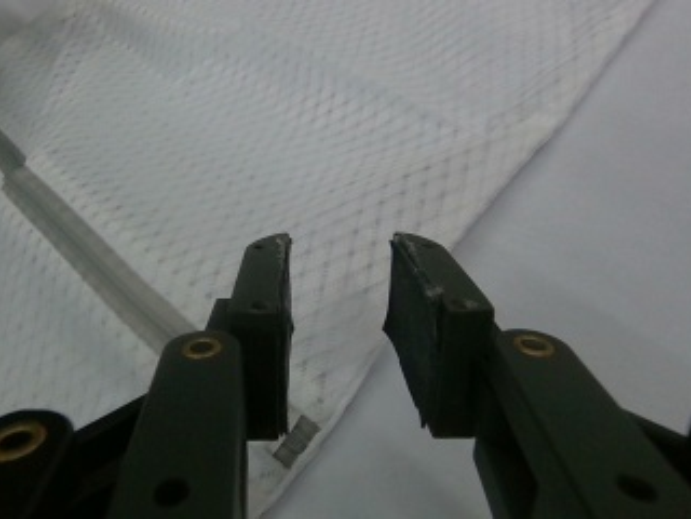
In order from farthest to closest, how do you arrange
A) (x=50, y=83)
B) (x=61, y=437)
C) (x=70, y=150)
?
1. (x=50, y=83)
2. (x=70, y=150)
3. (x=61, y=437)

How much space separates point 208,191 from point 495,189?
0.107m

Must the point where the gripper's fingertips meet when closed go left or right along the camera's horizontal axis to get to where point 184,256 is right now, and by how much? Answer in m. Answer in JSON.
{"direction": "left", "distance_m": 0.059}

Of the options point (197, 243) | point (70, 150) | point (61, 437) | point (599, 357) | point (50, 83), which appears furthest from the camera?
point (50, 83)

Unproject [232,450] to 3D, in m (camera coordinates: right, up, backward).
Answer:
(-0.013, -0.021, -0.051)

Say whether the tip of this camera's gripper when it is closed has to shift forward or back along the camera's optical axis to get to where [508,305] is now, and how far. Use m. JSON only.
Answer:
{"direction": "forward", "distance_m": 0.034}

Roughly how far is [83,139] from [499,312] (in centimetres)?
19.4

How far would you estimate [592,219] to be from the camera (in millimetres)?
155

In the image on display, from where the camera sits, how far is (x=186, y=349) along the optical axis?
7.0cm

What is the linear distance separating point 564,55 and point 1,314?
238mm

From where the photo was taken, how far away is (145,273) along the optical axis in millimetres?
162

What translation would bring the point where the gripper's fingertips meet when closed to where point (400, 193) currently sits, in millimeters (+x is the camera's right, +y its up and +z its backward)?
(18, 30, -56)

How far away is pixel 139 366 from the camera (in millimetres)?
137

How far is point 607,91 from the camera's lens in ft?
0.584

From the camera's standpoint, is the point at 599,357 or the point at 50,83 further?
the point at 50,83

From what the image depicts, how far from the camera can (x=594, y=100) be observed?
177mm

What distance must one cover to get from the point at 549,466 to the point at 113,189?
18.6 centimetres

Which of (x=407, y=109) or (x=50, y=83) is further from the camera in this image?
(x=50, y=83)

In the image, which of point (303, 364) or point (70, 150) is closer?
point (303, 364)

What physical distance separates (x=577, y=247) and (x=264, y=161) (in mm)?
118

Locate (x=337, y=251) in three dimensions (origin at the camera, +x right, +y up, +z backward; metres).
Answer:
(-0.003, 0.003, -0.162)

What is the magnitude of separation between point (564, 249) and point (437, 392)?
0.311 ft

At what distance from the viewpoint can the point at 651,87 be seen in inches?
6.92

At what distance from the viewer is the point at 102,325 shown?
5.97 inches

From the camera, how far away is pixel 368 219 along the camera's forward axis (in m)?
0.167

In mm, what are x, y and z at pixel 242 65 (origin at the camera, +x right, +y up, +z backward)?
(-49, 92, -220)

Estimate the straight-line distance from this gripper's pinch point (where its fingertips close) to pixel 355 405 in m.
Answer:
0.046
